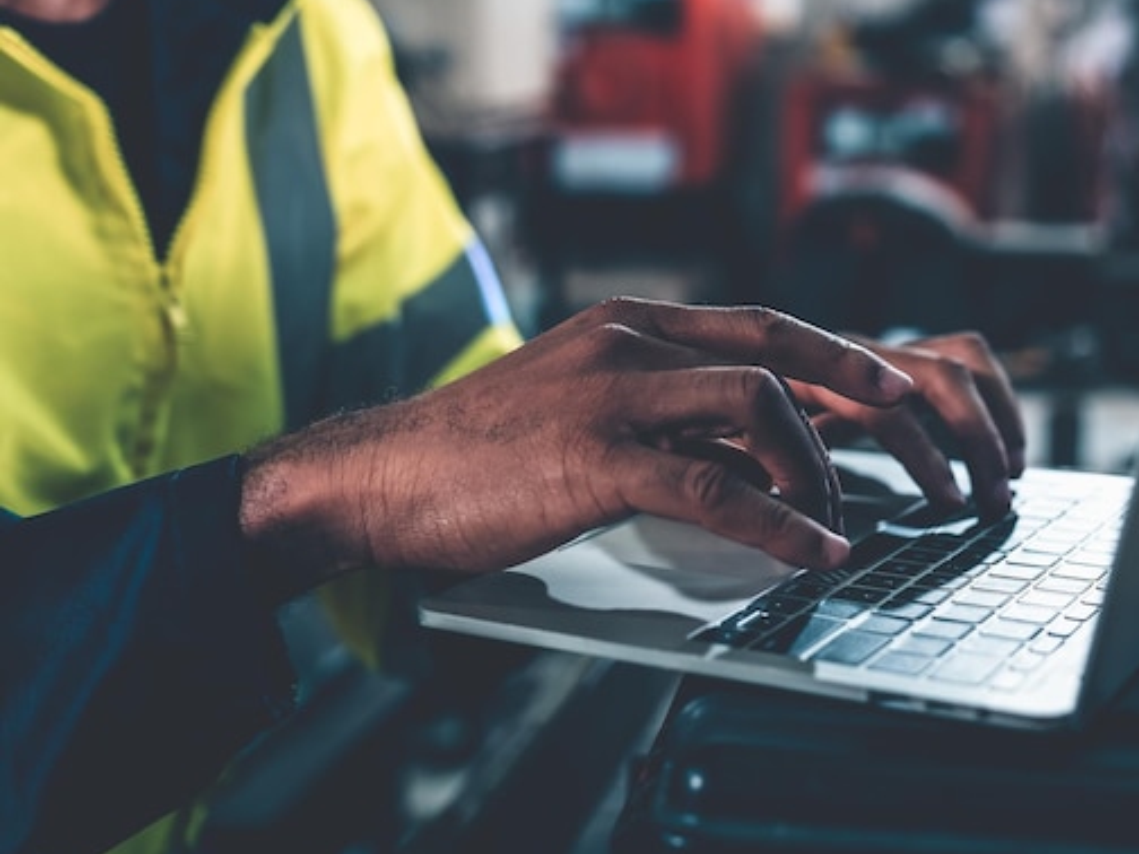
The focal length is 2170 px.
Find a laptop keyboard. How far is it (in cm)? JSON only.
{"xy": [948, 595], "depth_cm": 93.0}
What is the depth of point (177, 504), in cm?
93.2
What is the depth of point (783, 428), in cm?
92.1
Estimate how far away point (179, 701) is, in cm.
93.1
